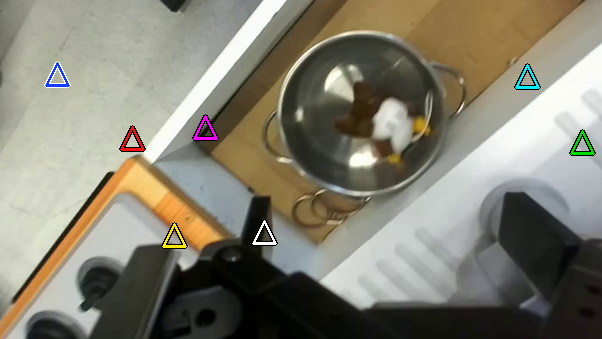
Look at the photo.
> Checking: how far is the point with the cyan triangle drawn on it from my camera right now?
About 280 millimeters.
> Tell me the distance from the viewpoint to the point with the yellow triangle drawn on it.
About 314 millimeters.
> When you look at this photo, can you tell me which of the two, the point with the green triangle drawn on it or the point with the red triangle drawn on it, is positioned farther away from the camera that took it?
The point with the red triangle drawn on it.
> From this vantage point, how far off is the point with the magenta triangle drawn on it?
About 373 millimeters.
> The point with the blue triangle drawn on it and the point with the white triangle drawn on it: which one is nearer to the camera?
The point with the white triangle drawn on it.
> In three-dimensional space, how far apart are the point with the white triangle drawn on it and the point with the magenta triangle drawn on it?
About 260 millimeters.
